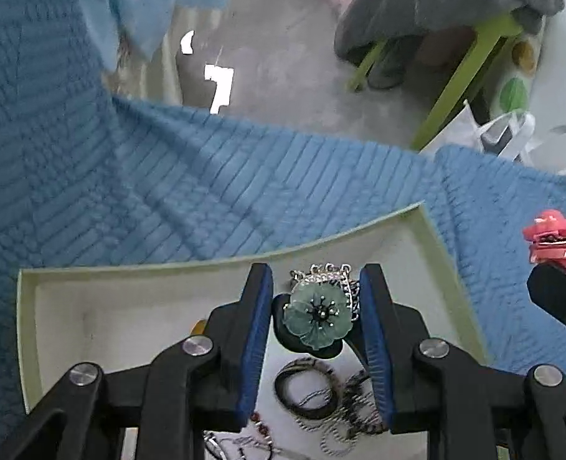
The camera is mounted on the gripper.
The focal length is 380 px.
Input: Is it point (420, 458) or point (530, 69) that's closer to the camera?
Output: I'd say point (420, 458).
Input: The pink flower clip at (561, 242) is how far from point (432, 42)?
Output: My estimate is 1.091 m.
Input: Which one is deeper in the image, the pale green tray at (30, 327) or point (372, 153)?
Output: That would be point (372, 153).
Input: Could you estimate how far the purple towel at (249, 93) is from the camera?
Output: I can't spot any purple towel.
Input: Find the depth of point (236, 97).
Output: Somewhere near 0.892 m.
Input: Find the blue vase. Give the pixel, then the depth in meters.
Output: I don't see the blue vase anywhere in the frame.
